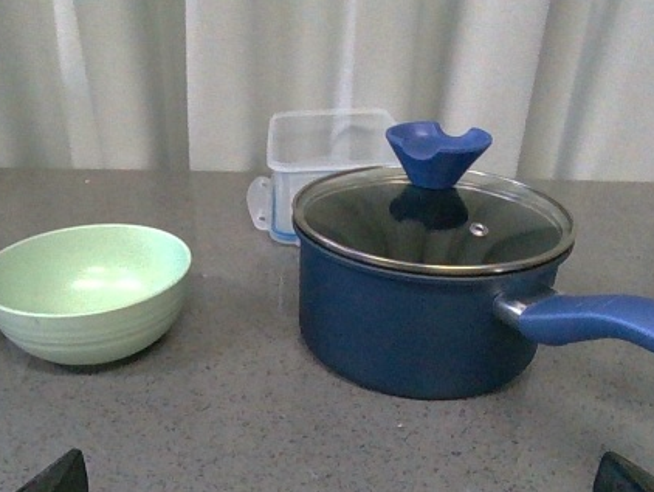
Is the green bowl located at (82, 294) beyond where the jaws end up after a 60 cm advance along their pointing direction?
No

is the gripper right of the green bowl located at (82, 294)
Yes

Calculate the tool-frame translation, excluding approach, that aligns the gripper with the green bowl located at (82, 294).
Left by 15.0 cm, down by 13.1 cm

